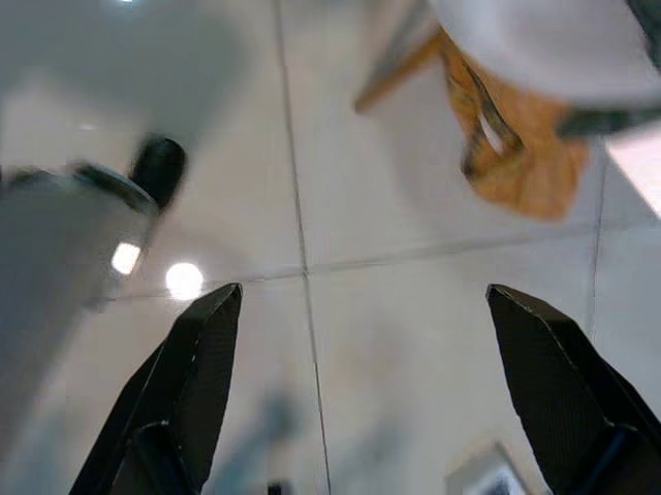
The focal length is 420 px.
Tell me whether the spot at [296, 442] is closer to the camera than the spot at [569, 384]. True or false?
false
Report the depth value at the spot at [470, 189]. Give it in millimetres.
667mm
The spot at [419, 387] vs the spot at [271, 197]: is the first one nearer the camera? True or false?
false
What's the depth to the spot at [359, 440] (millimetres)?
762mm
How far off is the spot at [281, 198] from whoever took this picture (millimetres)?
609mm
What's the length of the vector from the spot at [296, 442] to the spot at [470, 189] (millimetres)?
520mm
